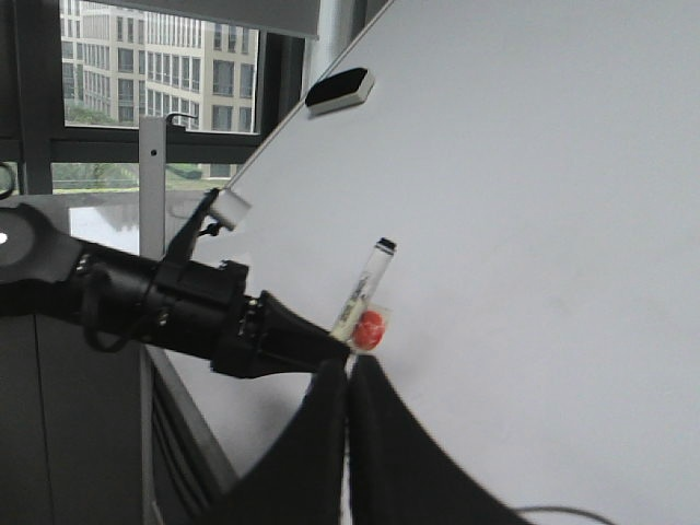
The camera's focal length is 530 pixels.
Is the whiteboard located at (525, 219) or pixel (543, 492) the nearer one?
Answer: pixel (543, 492)
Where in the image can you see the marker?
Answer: (368, 290)
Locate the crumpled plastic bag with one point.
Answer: no crumpled plastic bag in this image
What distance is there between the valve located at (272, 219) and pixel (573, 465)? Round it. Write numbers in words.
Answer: valve not visible
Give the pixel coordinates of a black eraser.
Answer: (340, 88)
